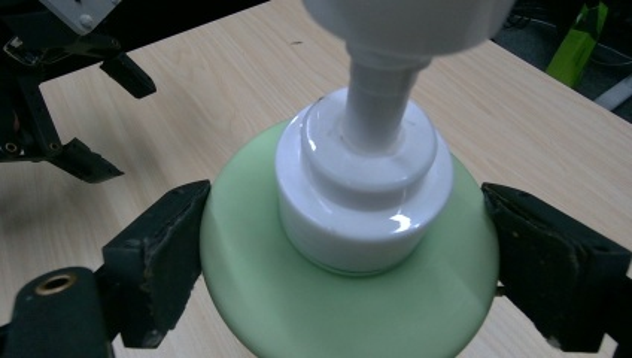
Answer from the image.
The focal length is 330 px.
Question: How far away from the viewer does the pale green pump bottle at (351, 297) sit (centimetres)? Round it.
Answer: 7

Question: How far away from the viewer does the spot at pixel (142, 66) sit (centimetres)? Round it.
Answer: 40

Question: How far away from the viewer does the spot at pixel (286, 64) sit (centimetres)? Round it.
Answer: 41

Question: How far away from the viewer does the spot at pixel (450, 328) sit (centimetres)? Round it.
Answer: 7

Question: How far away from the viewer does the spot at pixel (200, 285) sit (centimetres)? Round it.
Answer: 26

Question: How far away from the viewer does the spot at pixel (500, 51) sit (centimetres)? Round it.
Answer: 42

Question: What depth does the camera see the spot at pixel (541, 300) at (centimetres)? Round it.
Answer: 7

